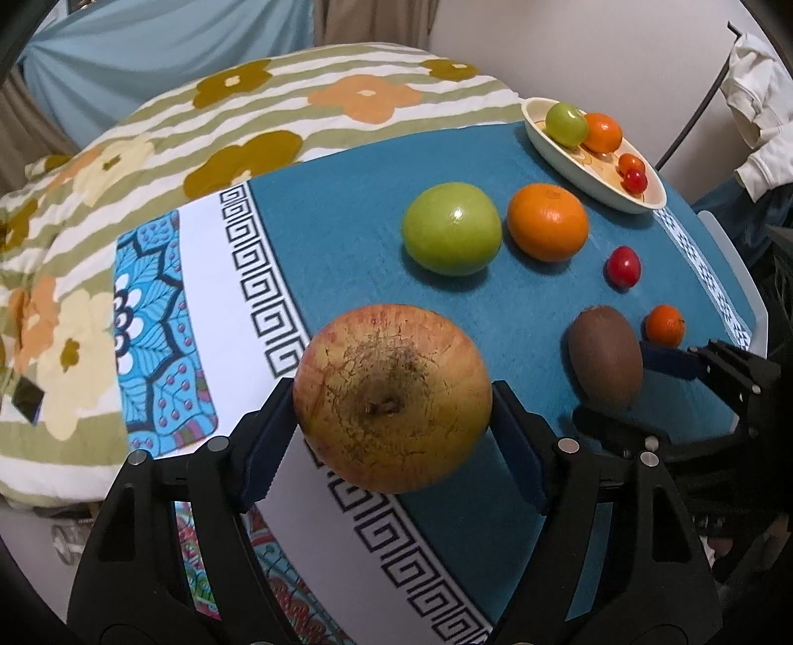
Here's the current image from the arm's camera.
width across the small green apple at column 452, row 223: 0.054 metres
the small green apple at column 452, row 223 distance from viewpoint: 0.146 metres
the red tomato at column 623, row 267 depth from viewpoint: 0.179 metres
